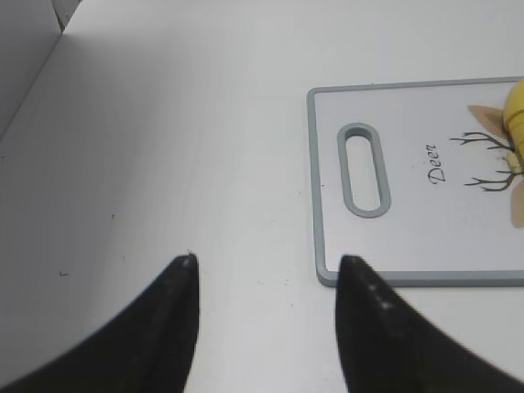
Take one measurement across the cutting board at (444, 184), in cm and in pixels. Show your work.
True span ~ 17.6 cm
Endpoints: (312, 191), (520, 181)
Span in the image = sqrt((520 - 312)**2 + (191 - 181)**2) = 208 px
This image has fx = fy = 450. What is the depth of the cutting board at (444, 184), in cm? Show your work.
Depth = focal length * true span / span in the image = 450 * 17.6 / 208 = 38.1 cm
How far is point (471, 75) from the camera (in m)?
0.487
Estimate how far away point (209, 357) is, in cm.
32.1
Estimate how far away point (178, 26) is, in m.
0.601
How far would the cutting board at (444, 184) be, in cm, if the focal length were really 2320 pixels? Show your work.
Depth = focal length * true span / span in the image = 2320 * 17.6 / 208 = 196.3 cm
